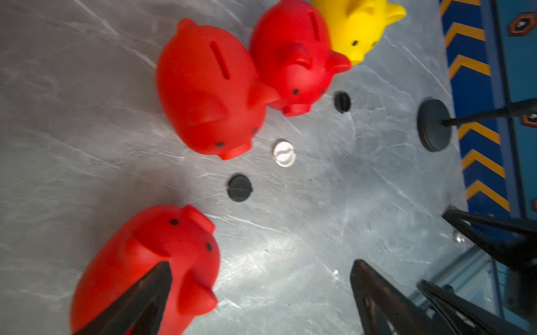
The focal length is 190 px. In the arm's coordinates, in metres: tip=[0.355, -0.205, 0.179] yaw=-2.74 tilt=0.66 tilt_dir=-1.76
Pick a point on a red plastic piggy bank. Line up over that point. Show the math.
Red plastic piggy bank: at (297, 62)
Where the gripper would land: (212, 214)
Offset right in the image ≈ 0.061 m
Offset up in the image ≈ 0.149 m
Image right, in the arm's axes = (cos(yaw), sin(yaw)) = (cos(-2.74), sin(-2.74)) = (-0.920, -0.391)
Image up, in the arm's axes = (-sin(yaw), cos(yaw)) = (0.391, -0.920)
Move = offset right × image right + offset up × image up = 0.061 × (-0.920, -0.391) + 0.149 × (0.391, -0.920) = (0.002, -0.161) m
Target = tip + move = (0.355, -0.205) + (0.002, -0.161) = (0.357, -0.366) m
Distance to move = √(0.002² + (-0.161)²) = 0.161 m
Lined up before moving (within 0.02 m)? 0.161 ≥ 0.02, so no
